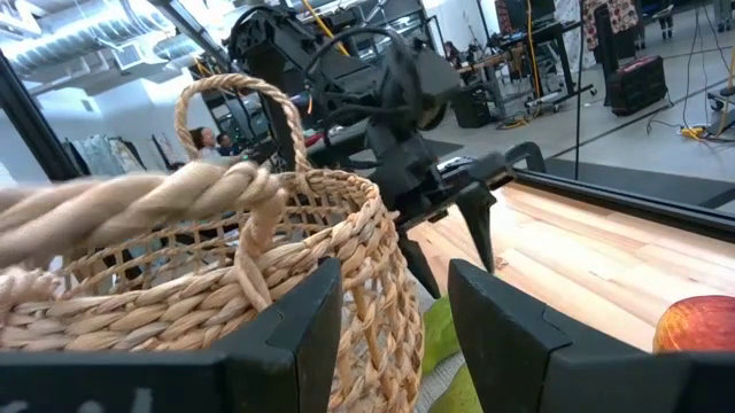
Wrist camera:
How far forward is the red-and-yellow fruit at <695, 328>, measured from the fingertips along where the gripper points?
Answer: 72 millimetres
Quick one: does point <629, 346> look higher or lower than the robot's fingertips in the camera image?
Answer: Lower
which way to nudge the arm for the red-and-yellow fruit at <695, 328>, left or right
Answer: Right
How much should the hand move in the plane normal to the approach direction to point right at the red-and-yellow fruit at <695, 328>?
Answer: Right by 171 millimetres; down by 78 millimetres
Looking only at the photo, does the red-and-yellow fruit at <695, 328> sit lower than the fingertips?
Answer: Yes
